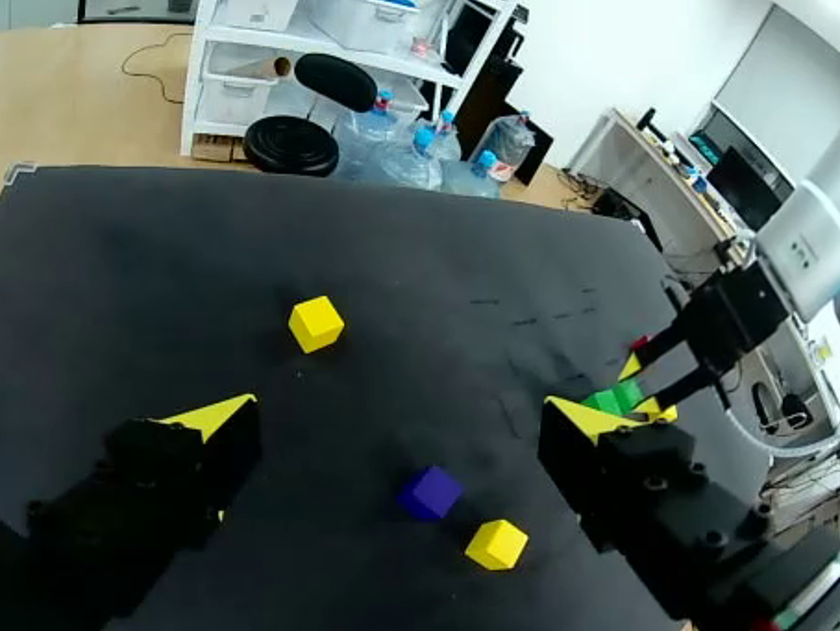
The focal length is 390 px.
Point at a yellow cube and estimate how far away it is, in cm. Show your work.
Position in the image: (317, 324)
Endpoints: (293, 334), (336, 312)
Span in the image = sqrt((336 - 293)^2 + (334 - 312)^2) = 48 px
Actual span ≈ 3.8 cm
Depth = focal length * actual span / span in the image = 390 * 3.8 / 48 = 30.9 cm
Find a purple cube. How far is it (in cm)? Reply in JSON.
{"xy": [432, 491], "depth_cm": 23.3}
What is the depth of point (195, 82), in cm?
121.4
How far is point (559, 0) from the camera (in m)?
1.690
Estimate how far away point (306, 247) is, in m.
0.376
